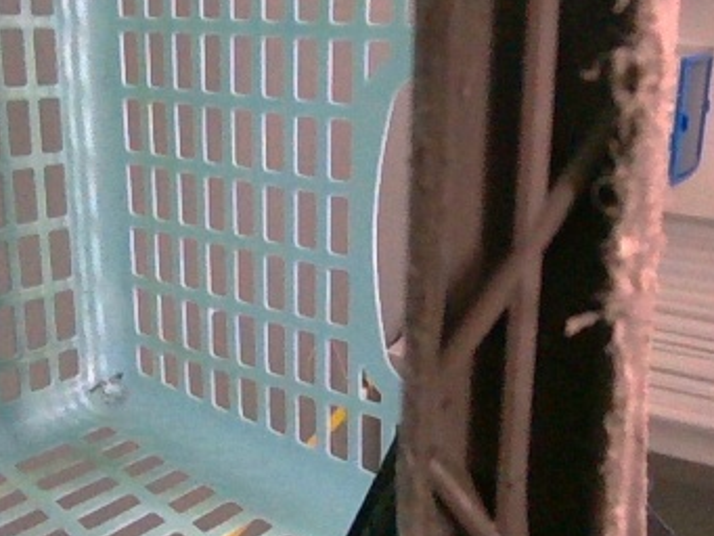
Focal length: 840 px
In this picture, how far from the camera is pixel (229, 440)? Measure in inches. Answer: Pixel (229, 440) sits about 14.3 in away.
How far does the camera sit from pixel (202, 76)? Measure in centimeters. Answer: 32.3 cm from the camera.
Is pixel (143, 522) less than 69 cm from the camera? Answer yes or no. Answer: yes
